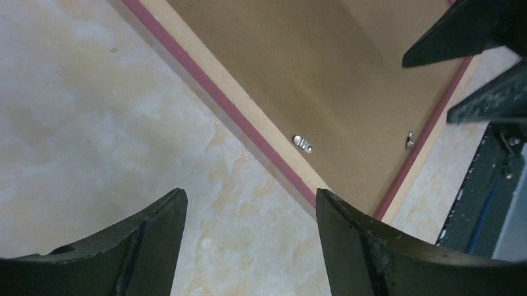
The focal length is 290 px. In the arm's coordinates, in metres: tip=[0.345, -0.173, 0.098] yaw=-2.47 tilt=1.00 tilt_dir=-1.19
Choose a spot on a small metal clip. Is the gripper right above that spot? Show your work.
Small metal clip: at (299, 140)
Spot straight below the gripper: (207, 190)
Offset right in the picture ≈ 0.080 m
Offset up in the picture ≈ 0.043 m
Picture right, in the arm's axes = (cos(yaw), sin(yaw)) = (cos(-2.47), sin(-2.47)) = (-0.783, -0.622)
Picture up, in the arm's axes = (-sin(yaw), cos(yaw)) = (0.622, -0.783)
Move = offset right * picture right + offset up * picture up = 0.080 * (-0.783, -0.622) + 0.043 * (0.622, -0.783) = (-0.036, -0.083) m
Target = tip + move = (0.345, -0.173) + (-0.036, -0.083) = (0.309, -0.256) m
Distance to move = sqrt((-0.036)^2 + (-0.083)^2) = 0.090 m
Lined up (within 0.02 m)? 0.090 >= 0.02, so no
